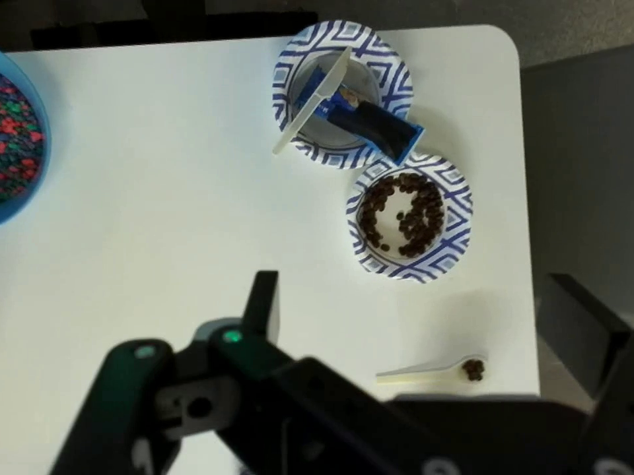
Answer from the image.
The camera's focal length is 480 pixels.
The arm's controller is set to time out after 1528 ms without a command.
Compute the depth of the spot located at (426, 376) in camera coordinates. Use cm. Just the number.
Answer:
57.6
How far off is the spot at (398, 161) from the spot located at (426, 376)? Use cm. Just the number.
Answer:
26.1
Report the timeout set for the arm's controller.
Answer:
1528 ms
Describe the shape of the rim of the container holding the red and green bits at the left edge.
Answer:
Round, partly cut off
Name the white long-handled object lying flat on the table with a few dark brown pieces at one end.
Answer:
A plastic spoon
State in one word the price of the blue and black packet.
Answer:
Unknown
